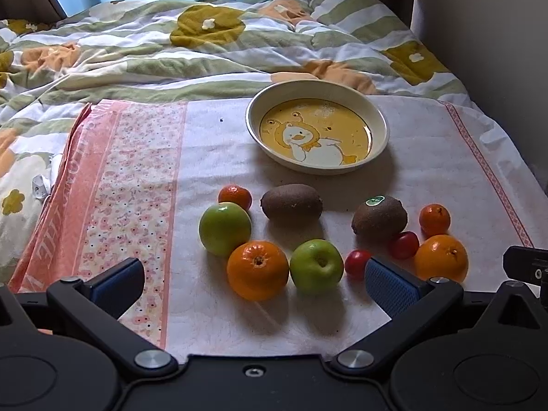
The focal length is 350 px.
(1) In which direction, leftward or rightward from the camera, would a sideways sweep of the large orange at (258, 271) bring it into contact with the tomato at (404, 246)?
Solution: rightward
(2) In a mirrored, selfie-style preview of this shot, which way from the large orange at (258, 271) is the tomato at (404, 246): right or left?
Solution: left
